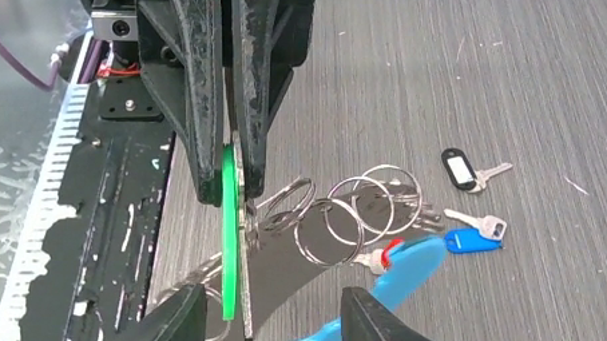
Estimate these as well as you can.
Starting at the green tag at <227, 236> in the picture, which horizontal direction leads away from the blue-tagged key at <472, 238>, right or left?
Options: right | left
left
If a box is put right beside the black-tagged key at <461, 170> on its right-hand side in the picture, is it horizontally closer to the green tag at <227, 236> than the black-tagged key at <461, 170> is?
Options: no | yes
no
Splitting the image down the middle and listing items per half, on which half's list, left or right, does the black-tagged key at <461, 170> not appear?
Options: right | left
left
To get the black-tagged key at <461, 170> sharp after focusing on the green tag at <227, 236>, would the focus have to move farther out?
Options: no | yes
yes
Does the blue-tagged key at <472, 238> come before or after the image centre in a right-to-left scan?
Options: after | before
before
